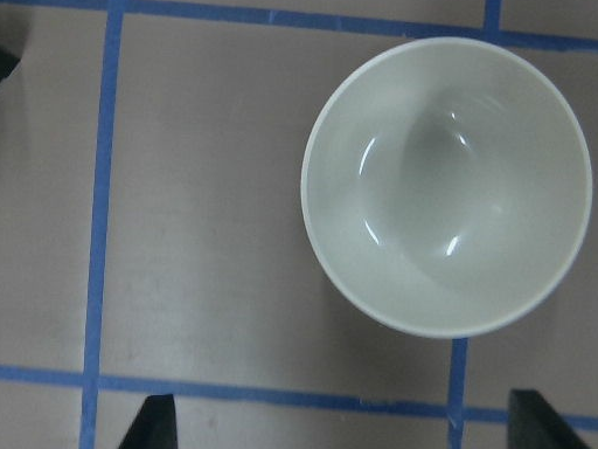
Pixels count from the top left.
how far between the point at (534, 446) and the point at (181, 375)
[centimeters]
roughly 24.0 cm

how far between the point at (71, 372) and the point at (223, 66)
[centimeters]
roughly 20.6 cm

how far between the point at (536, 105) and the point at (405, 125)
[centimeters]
roughly 7.1 cm

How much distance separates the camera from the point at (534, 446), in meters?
About 0.130 m from the camera.

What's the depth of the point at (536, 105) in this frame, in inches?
The depth is 11.6 in.

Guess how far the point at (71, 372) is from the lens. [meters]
It's roughly 0.329 m from the lens.

